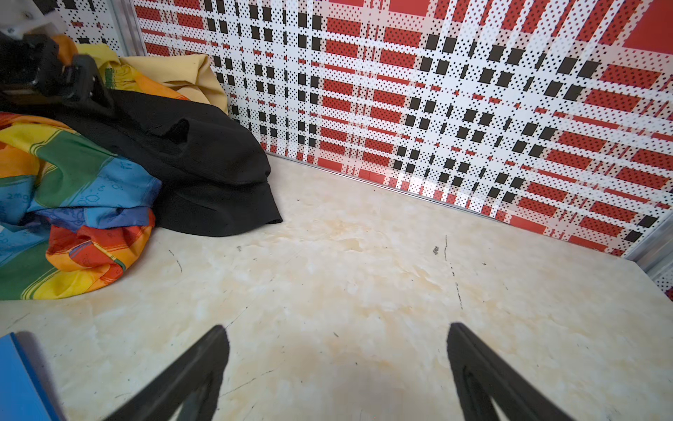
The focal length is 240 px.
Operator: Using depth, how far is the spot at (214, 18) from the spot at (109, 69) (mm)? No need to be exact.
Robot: 235
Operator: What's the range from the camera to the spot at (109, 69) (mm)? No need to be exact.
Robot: 405
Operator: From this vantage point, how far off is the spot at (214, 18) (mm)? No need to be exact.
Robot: 516
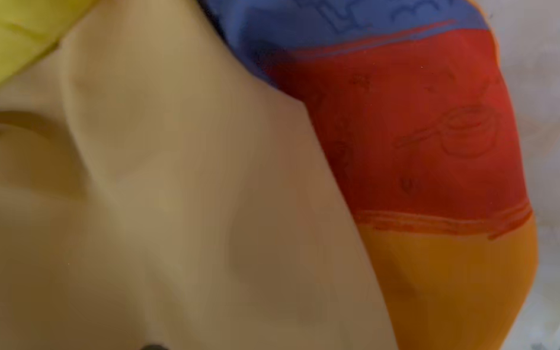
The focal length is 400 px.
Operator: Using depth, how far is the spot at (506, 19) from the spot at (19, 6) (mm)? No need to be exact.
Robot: 176
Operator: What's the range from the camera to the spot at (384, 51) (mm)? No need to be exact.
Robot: 106
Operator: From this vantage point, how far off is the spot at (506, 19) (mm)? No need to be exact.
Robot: 150
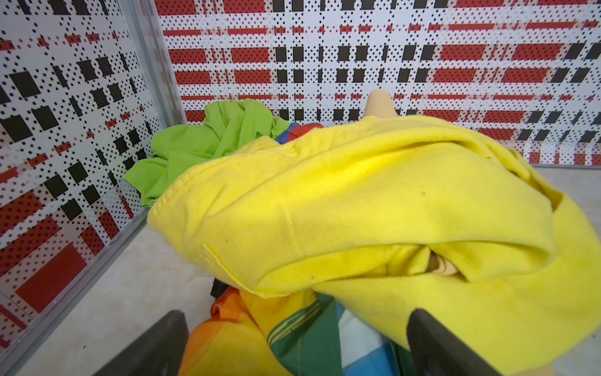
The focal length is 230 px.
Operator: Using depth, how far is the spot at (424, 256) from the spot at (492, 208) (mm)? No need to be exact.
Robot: 45
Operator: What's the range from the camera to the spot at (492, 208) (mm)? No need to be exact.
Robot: 133
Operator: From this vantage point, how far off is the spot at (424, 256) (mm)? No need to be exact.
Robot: 135
